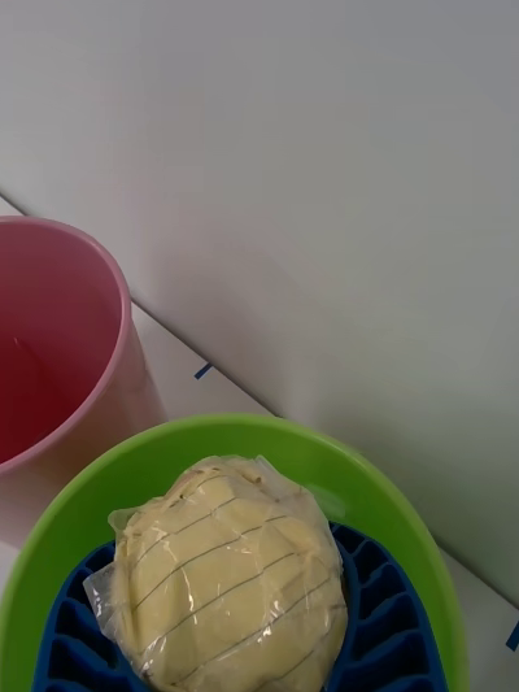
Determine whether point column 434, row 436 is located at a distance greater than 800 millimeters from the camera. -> No.
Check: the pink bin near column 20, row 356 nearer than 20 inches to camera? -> Yes.
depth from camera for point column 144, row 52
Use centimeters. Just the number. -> 27.8
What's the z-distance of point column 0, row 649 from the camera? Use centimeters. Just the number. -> 16.7
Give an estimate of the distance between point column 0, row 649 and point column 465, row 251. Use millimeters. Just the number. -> 232
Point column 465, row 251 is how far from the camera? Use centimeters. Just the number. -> 21.4
